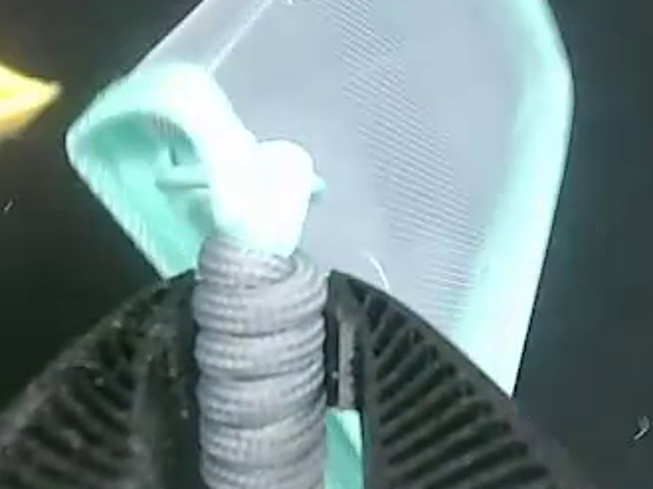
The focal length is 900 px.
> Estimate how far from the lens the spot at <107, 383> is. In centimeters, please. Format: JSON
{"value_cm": 10.8}
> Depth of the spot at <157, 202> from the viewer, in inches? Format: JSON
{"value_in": 6.0}
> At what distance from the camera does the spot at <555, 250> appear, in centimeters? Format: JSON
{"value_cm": 35.1}
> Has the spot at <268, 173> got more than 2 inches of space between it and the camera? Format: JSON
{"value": true}
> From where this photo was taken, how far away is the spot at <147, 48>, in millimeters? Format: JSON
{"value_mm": 282}
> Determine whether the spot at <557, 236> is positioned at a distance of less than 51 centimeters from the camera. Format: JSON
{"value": true}
